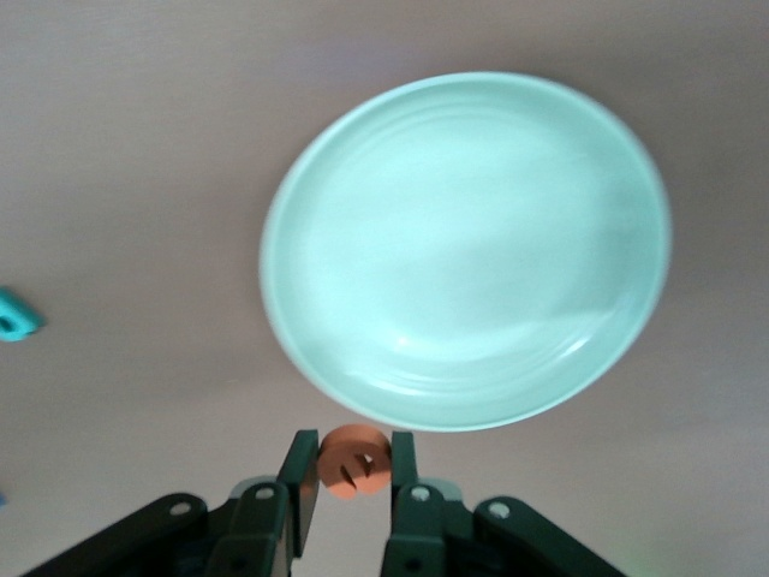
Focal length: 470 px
- Verify: width of the green plate > 320 millimetres? Return a boolean.
- False
